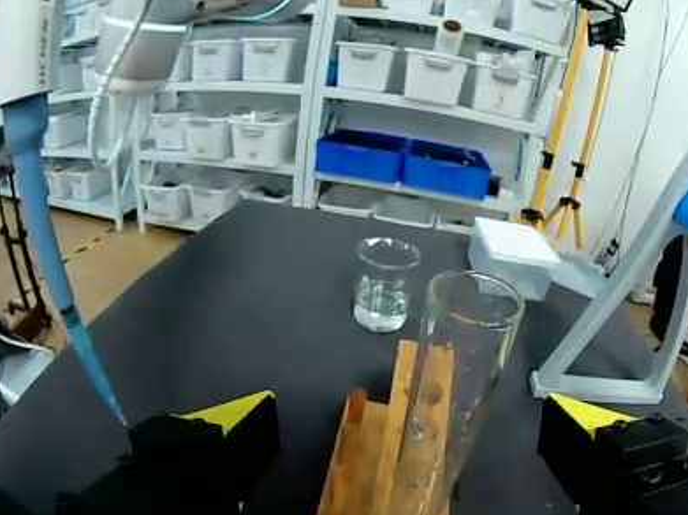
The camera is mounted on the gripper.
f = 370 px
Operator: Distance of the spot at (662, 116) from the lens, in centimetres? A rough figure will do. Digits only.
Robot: 166
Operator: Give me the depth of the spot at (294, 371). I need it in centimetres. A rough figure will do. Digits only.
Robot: 33
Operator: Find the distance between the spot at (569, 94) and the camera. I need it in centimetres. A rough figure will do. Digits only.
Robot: 129
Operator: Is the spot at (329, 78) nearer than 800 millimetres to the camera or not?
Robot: No.
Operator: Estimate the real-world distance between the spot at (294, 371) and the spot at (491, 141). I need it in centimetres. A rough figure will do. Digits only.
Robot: 216
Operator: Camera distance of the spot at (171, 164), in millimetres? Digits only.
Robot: 2383
